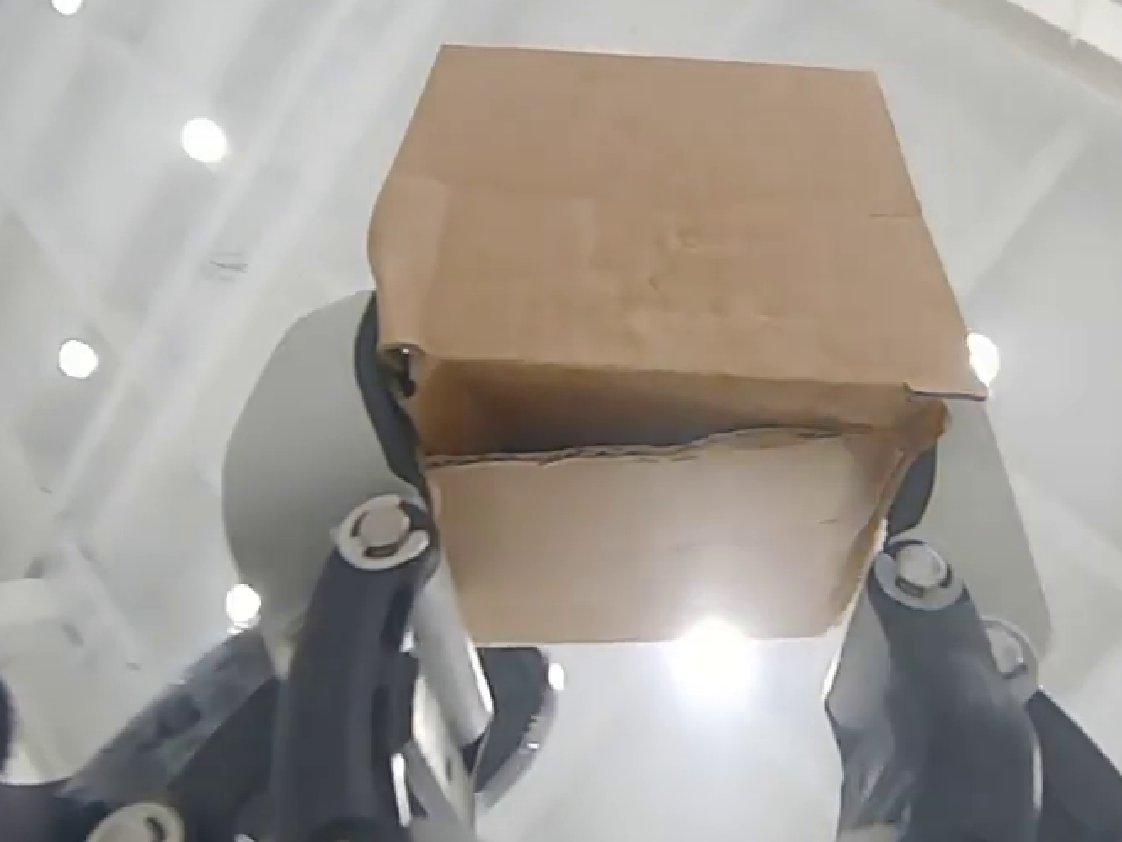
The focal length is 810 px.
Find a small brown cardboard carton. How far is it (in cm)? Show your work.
Position in the image: (674, 327)
Edges: (383, 348), (964, 333)
Size in the image = sqrt((964 - 383)^2 + (348 - 333)^2) = 581 px
Physical size ≈ 7.1 cm
Depth = focal length * physical size / size in the image = 810 * 7.1 / 581 = 9.9 cm
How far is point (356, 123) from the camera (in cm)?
628.3
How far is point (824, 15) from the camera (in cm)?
480.6
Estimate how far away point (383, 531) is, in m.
0.08
